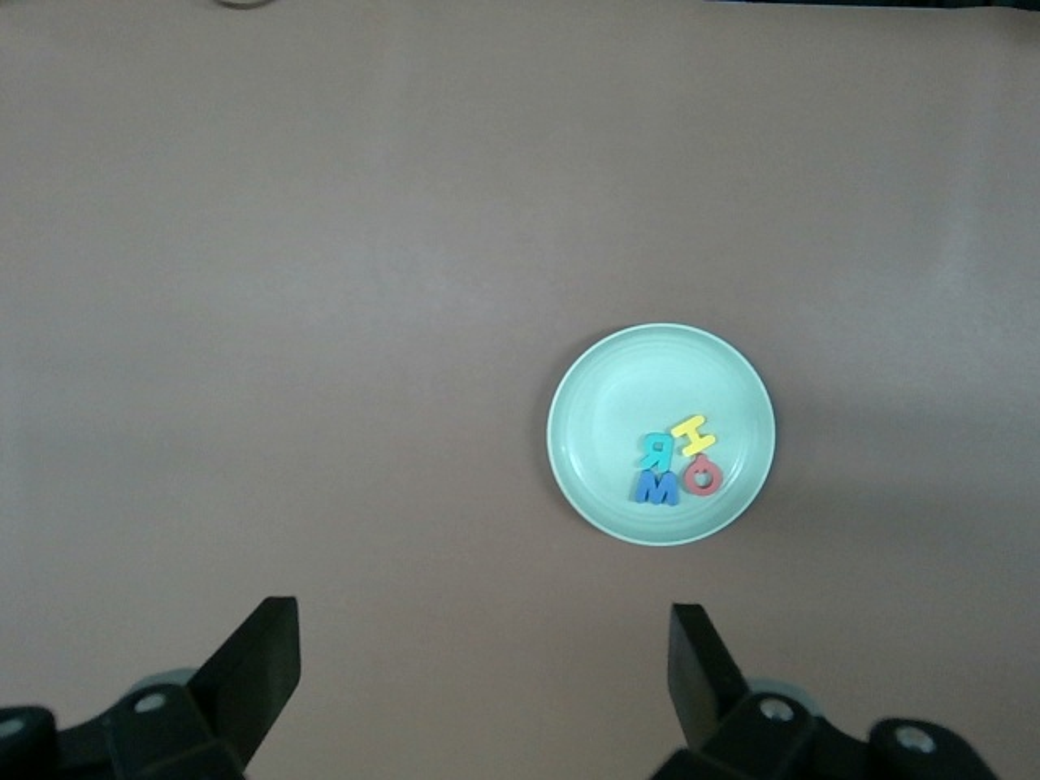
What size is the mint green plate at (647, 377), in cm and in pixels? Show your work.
Physical size ≈ 20.2 cm
Edge pixels: (548, 434), (774, 434)
Apparent size = 774 - 548 = 226 px
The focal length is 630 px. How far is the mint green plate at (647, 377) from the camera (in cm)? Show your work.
Depth = focal length × physical size / apparent size = 630 × 20.2 / 226 = 56.3 cm
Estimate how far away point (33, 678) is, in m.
0.664
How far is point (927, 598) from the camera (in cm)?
57.5
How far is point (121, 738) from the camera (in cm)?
9.6
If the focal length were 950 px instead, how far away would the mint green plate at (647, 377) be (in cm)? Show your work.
Depth = focal length × physical size / apparent size = 950 × 20.2 / 226 = 84.9 cm
